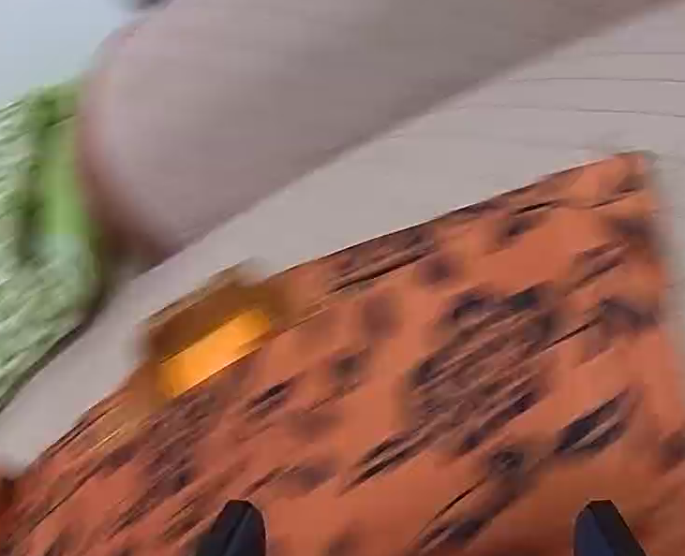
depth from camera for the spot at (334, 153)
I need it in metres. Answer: The depth is 0.579 metres.
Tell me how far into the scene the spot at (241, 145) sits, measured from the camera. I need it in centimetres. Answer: Roughly 60.1 centimetres from the viewpoint.
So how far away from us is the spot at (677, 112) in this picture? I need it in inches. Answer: I'd estimate 12.9 inches.
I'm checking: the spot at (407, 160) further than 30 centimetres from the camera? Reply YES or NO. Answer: YES.
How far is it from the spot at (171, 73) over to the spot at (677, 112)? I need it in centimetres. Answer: I'd say 51.6 centimetres.
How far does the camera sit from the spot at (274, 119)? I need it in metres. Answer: I'd estimate 0.582 metres.
